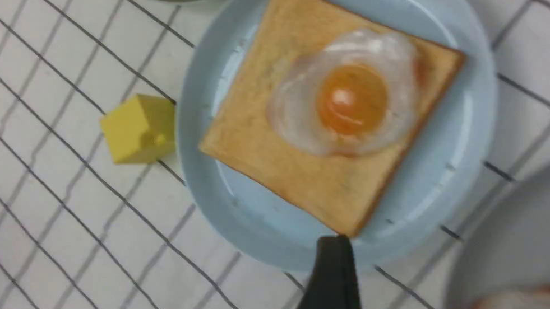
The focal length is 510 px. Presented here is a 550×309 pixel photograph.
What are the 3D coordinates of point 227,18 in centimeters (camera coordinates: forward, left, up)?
(34.0, 3.2, 9.1)

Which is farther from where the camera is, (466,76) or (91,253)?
(91,253)

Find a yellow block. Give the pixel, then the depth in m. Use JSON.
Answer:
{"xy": [139, 129], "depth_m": 0.336}

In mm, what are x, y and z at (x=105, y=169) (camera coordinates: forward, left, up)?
(396, 132, -12)

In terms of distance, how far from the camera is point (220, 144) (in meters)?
0.32

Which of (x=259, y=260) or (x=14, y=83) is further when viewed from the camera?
(x=14, y=83)

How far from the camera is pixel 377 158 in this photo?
278 millimetres

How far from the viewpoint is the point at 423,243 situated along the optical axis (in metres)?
0.29

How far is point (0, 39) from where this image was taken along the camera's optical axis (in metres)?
0.46

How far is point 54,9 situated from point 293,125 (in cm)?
26.0

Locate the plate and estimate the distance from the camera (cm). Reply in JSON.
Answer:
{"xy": [465, 125], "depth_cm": 28.1}

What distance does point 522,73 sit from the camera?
0.27m

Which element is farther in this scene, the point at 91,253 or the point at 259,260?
the point at 91,253

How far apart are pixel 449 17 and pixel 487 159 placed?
0.08m

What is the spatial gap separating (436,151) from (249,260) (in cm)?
14.0

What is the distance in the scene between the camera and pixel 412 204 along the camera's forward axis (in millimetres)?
293

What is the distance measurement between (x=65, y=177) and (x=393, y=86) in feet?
0.91

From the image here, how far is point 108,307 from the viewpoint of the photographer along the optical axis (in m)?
0.39

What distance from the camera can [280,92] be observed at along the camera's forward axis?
0.987ft
